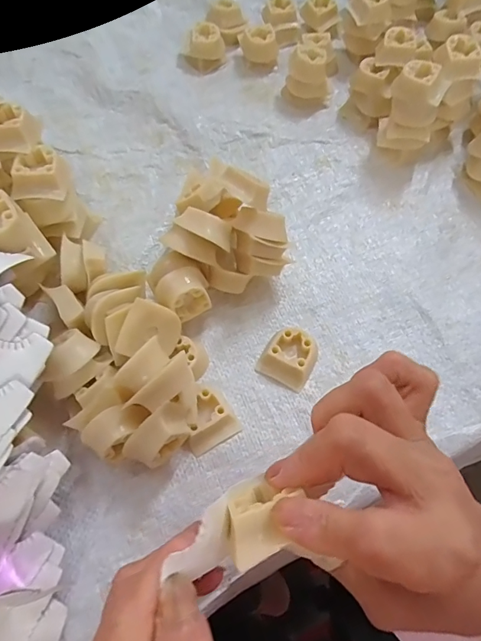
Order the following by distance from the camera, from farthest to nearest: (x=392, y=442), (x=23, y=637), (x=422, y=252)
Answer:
(x=422, y=252) > (x=23, y=637) > (x=392, y=442)

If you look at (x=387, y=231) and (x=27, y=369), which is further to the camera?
(x=387, y=231)

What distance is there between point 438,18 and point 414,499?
0.522m

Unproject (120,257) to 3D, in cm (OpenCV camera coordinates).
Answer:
(-10.2, -5.4, 36.5)

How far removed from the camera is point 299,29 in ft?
1.652

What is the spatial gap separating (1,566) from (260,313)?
0.234 meters

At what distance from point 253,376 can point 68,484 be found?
0.146m

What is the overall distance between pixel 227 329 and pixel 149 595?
8.41 inches

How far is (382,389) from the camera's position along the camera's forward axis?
6.62 inches

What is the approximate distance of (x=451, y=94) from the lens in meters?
0.397

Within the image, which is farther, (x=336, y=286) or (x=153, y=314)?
(x=336, y=286)

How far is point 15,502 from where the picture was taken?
238 millimetres

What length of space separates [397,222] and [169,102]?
25.8 centimetres

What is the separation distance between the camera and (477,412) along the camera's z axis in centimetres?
31.8

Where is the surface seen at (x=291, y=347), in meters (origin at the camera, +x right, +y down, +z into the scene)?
(0.038, 0.021, 0.324)

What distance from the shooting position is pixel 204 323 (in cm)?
34.3

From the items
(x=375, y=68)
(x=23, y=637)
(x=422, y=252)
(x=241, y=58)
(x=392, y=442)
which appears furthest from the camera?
(x=241, y=58)

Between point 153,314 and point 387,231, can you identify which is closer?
point 153,314

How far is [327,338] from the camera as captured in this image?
0.341 meters

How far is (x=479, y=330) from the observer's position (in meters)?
0.342

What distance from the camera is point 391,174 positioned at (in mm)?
416

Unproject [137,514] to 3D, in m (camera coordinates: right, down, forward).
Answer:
(-0.067, 0.126, 0.278)

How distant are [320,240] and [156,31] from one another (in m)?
0.341
